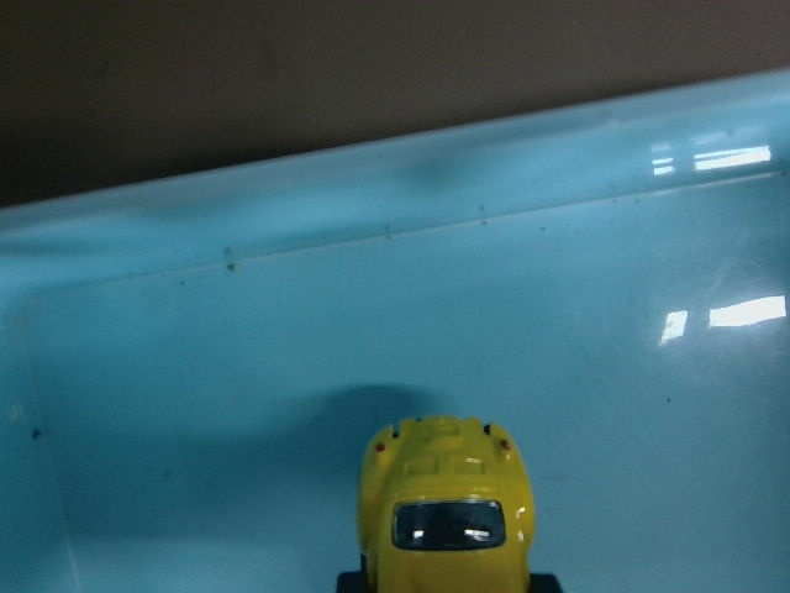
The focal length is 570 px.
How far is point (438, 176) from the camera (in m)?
0.181
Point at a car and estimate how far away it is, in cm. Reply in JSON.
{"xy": [446, 507], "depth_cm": 12.2}
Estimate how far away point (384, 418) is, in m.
0.190
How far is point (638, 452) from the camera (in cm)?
18.7
